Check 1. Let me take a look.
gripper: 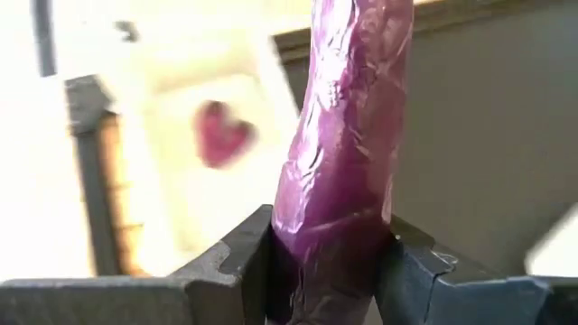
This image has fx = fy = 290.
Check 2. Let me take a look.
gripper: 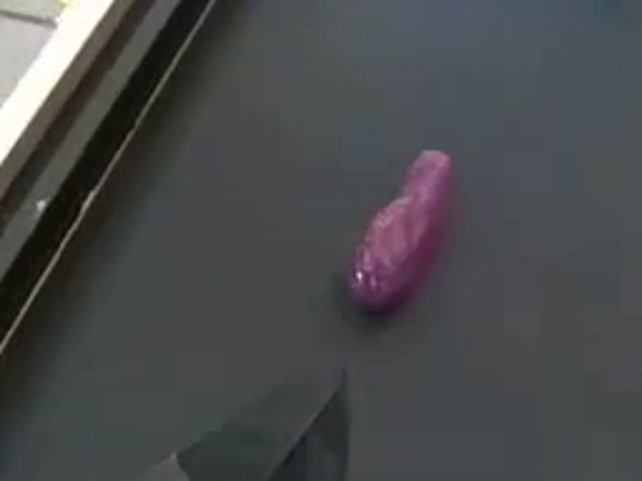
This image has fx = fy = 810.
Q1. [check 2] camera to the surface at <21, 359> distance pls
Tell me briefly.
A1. The surface at <21, 359> sits about 238 millimetres away.

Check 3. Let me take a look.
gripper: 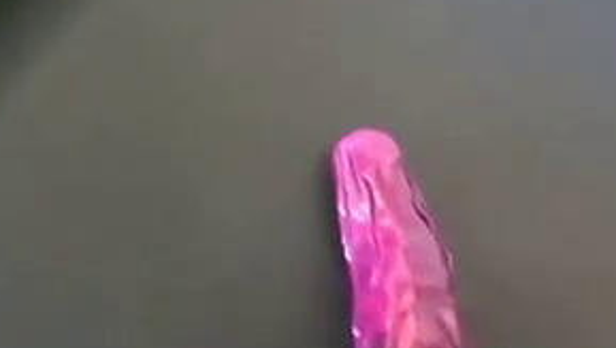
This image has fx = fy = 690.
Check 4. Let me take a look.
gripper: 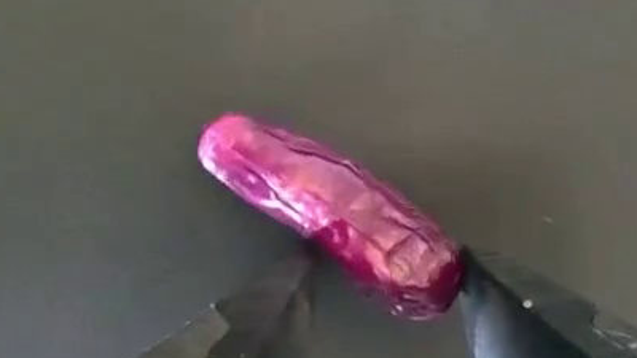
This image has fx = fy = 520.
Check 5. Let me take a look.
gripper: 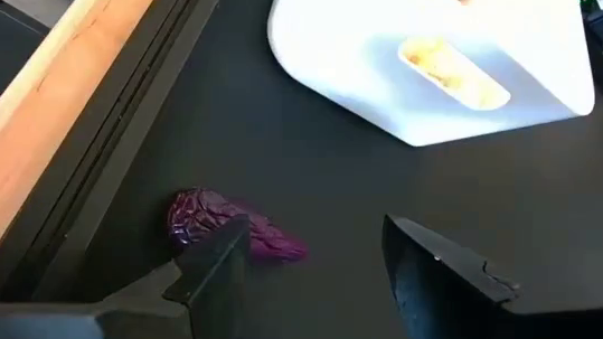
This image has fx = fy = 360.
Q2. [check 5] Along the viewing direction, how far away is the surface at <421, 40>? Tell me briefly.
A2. It's roughly 144 millimetres from the lens.

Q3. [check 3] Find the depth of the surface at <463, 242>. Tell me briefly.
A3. That's 131 millimetres.

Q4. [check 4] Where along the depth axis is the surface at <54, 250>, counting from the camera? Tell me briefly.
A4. Estimated at 101 millimetres.

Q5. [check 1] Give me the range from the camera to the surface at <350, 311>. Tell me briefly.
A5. About 84 millimetres.

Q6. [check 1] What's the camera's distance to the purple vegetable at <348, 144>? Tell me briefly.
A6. 71 millimetres from the camera.

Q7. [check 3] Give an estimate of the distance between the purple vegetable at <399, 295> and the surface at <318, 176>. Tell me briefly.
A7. Close to 33 millimetres.

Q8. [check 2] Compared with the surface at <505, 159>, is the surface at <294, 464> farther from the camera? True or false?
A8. False

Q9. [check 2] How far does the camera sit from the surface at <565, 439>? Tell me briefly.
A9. Somewhere near 225 millimetres.

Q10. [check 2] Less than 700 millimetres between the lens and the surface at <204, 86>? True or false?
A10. True

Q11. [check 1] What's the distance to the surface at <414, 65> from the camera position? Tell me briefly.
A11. The camera is 345 millimetres from the surface at <414, 65>.

